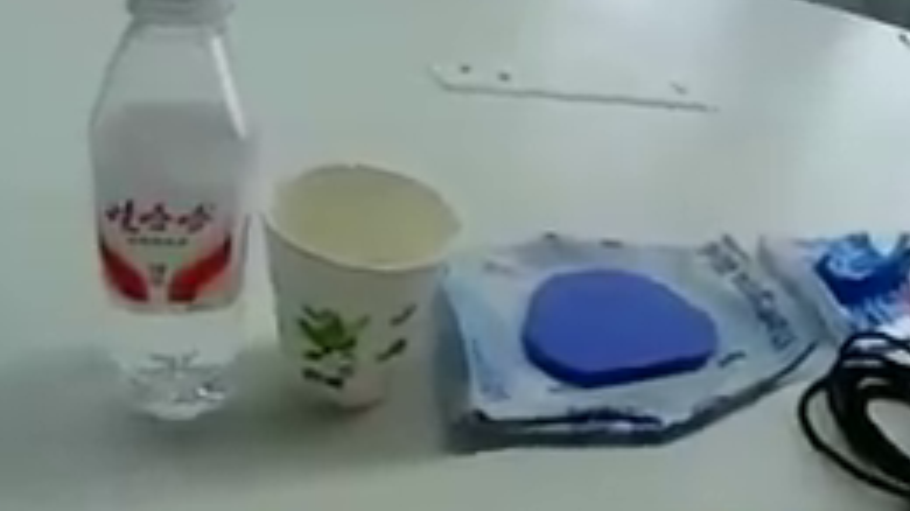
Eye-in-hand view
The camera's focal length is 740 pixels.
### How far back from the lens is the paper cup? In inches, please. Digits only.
12

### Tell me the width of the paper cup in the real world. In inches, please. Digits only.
2

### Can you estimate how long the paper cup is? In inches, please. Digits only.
4

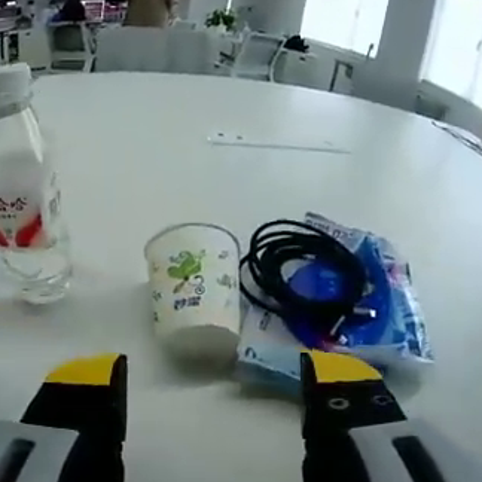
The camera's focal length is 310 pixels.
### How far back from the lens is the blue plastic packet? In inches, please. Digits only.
8

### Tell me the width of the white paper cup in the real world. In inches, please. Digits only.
2

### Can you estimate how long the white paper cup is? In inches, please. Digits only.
4

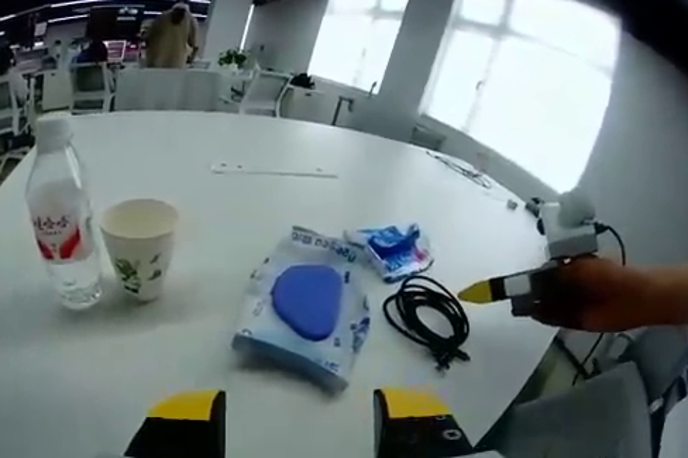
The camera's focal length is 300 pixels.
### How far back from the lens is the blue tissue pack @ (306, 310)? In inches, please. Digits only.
11

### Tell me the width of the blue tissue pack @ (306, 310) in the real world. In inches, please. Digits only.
5

